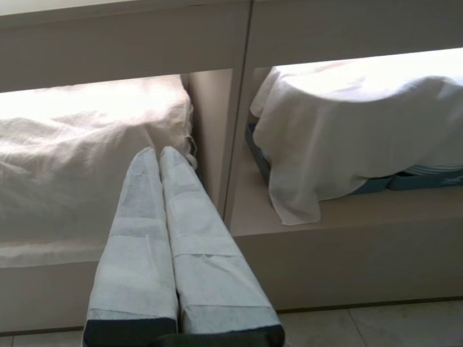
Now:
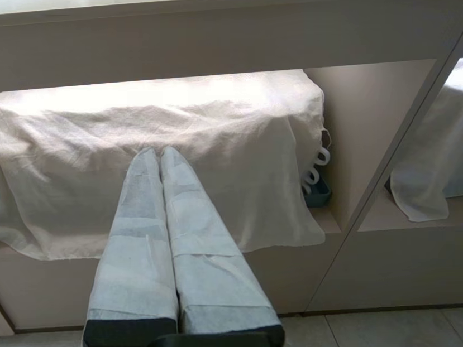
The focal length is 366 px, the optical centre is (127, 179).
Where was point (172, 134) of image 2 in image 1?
[39, 145]
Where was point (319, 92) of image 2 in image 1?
[184, 99]
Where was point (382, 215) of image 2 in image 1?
[257, 219]
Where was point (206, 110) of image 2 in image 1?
[74, 119]
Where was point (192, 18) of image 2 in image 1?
out of view
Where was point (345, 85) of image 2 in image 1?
[205, 91]
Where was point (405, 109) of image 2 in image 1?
[226, 117]
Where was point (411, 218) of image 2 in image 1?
[285, 222]
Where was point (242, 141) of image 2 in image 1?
[101, 151]
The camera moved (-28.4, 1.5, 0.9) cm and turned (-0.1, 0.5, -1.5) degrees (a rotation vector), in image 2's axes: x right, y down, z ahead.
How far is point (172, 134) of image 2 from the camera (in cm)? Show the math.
Same point in image 1: (39, 145)
Lens distortion: small
Without the rotation = (39, 145) rotated by (0.1, -0.5, 1.5) degrees = (37, 142)
Disparity in x = 37 − 172 = -135 px
Pixels from centre = 37 − 127 = -90 px
Depth = (focal length × move right − pixels from centre × move ahead) ÷ disparity = (366 × (-28.4) − (-90) × 0.9) ÷ (-135) = (-10394.4 − (-81)) ÷ (-135) = -10313.4 ÷ (-135) = 76.4 cm
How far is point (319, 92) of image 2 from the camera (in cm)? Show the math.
Same point in image 1: (184, 99)
Lens distortion: small
Without the rotation = (184, 99) rotated by (0.1, -0.5, 1.5) degrees = (183, 100)
Disparity in x = 183 − 319 = -136 px
Pixels from centre = 183 − 127 = 56 px
Depth = (focal length × move right − pixels from centre × move ahead) ÷ disparity = (366 × (-28.4) − 56 × 0.9) ÷ (-136) = (-10394.4 − 50.4) ÷ (-136) = -10444.8 ÷ (-136) = 76.8 cm
